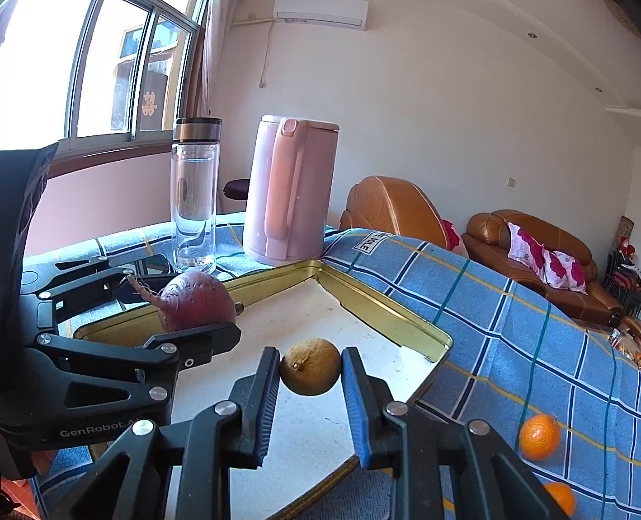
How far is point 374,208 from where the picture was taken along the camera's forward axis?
4.782 ft

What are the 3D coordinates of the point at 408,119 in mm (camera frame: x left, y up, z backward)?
(-780, 1253, -2144)

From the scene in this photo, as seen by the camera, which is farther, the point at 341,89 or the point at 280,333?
the point at 341,89

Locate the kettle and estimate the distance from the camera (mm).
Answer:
(289, 197), 337 mm

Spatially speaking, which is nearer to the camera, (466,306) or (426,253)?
(466,306)

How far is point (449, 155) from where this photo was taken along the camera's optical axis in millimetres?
2240

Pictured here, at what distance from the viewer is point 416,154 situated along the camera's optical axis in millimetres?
2265

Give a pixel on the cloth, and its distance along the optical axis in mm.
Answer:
(507, 333), 295 mm

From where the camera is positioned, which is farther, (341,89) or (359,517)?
(341,89)

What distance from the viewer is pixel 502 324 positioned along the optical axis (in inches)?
12.06

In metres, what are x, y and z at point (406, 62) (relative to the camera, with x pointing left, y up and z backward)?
(-0.772, 1.770, -1.920)

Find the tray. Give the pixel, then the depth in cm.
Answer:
[386, 308], 28.3 cm

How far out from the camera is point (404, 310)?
26.7 cm

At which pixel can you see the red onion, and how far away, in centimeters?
(195, 306), 13.6 centimeters

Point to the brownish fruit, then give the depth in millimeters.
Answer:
[310,366], 106 millimeters

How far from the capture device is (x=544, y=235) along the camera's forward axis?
2.134 m

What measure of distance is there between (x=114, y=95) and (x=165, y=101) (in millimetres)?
631

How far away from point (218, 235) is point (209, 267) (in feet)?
0.352

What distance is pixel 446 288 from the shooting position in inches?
14.42

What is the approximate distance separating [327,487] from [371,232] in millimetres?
421

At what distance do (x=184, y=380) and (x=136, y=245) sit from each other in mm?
278

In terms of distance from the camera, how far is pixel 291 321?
290mm
